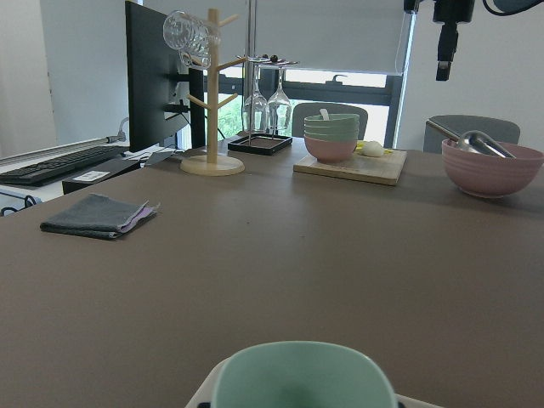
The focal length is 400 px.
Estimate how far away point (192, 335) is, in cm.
36.2
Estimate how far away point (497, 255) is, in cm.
55.5
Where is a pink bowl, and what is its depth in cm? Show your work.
Location: (325, 150)
Edges: (307, 148), (353, 152)
Size in pixels = √((353 − 307)² + (152 − 148)²) = 46 px
Actual size ≈ 11.0 cm
Distance from the camera = focal length × actual size / size in pixels = 400 × 11.0 / 46 = 95.7 cm
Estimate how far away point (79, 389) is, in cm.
29.7
